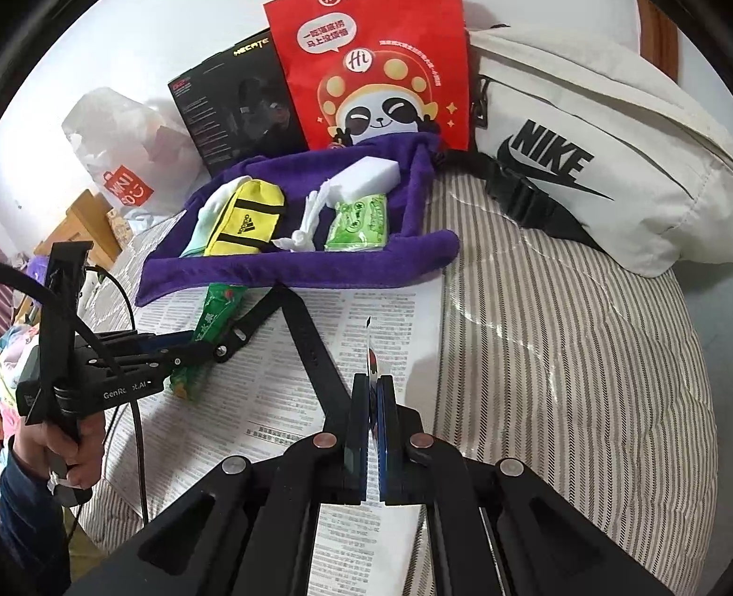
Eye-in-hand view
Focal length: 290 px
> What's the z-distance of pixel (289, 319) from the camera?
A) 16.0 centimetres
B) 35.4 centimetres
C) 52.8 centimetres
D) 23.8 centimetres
D)
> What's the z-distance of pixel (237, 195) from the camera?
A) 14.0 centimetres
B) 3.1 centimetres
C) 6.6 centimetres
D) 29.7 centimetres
D)
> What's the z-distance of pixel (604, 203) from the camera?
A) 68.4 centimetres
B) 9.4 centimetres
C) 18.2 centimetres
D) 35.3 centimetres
C)
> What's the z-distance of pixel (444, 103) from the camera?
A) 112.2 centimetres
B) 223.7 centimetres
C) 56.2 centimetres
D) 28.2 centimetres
D)
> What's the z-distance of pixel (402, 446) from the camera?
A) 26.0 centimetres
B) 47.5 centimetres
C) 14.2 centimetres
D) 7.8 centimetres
D)
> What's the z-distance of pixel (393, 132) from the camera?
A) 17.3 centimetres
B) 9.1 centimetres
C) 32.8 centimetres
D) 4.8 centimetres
C)
